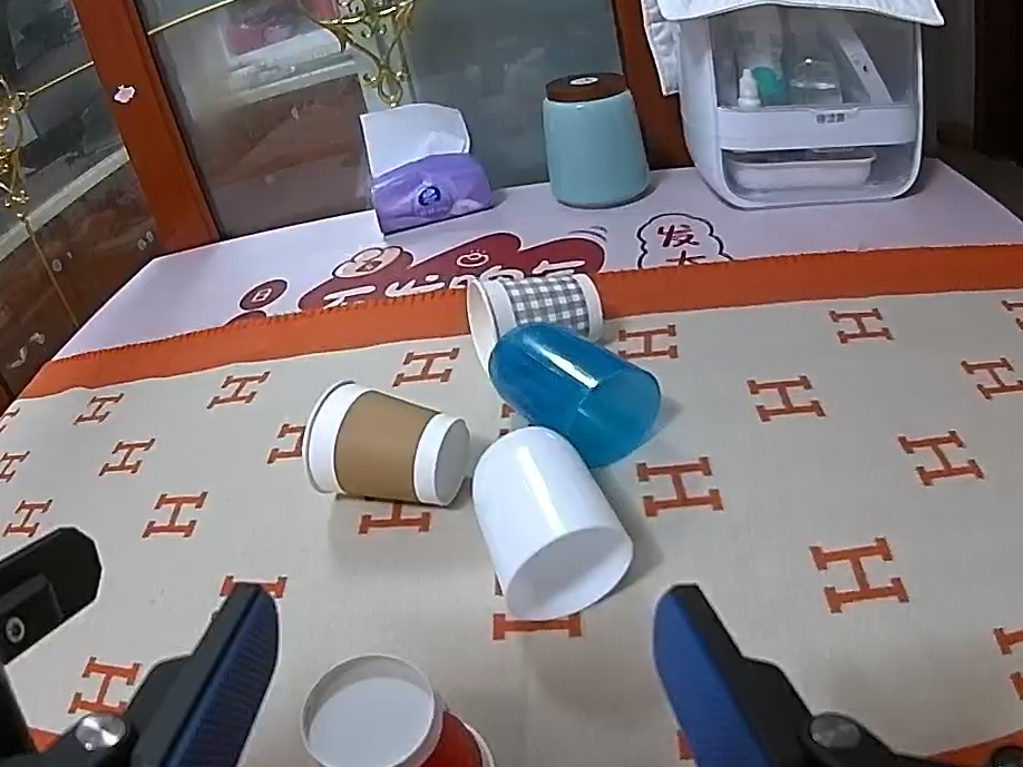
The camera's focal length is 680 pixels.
Operator: Pushing the blue plastic cup at pixel (575,391) over toward the red paper cup at pixel (402,753): left or right, camera view?
Robot: Left.
Operator: In the picture, if the white cup at pixel (553,530) slid a little to the right, would the sideways gap between the white cup at pixel (553,530) and the brown sleeved cup at pixel (391,446) widen?
Robot: Yes.
Operator: Between the claim that the white cup at pixel (553,530) is further left than the brown sleeved cup at pixel (391,446) and the claim that the brown sleeved cup at pixel (391,446) is further left than the white cup at pixel (553,530), which is mistaken, the first claim or the second claim?
Robot: The first claim.
Operator: A horizontal scan of the image sees the blue plastic cup at pixel (575,391) before the red paper cup at pixel (402,753). At which edge, right or left, does the scan finish?
Robot: Left.
